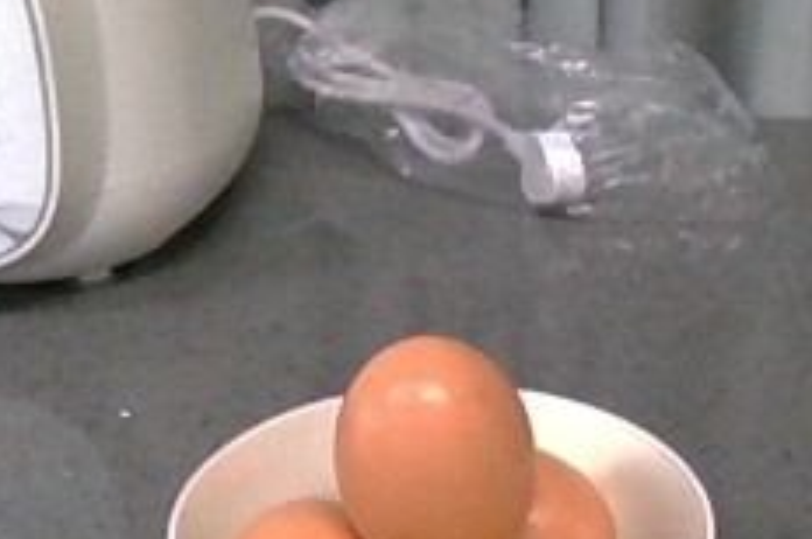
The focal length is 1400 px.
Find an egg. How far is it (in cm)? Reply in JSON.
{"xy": [432, 425], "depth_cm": 28.2}
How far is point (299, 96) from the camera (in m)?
0.70
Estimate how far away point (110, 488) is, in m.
0.41
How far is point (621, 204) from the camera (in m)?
0.59
